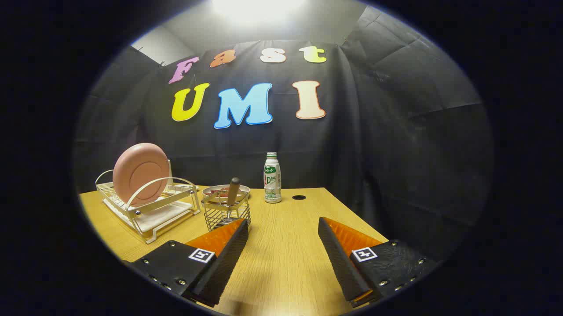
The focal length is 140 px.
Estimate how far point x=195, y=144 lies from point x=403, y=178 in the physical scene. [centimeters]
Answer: about 104.9 cm
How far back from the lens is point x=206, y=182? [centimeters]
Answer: about 71.3 cm
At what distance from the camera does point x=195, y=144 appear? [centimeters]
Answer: about 71.3 cm
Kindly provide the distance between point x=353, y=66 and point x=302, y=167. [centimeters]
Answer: about 83.4 cm
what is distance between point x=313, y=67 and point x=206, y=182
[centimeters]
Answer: about 104.9 cm
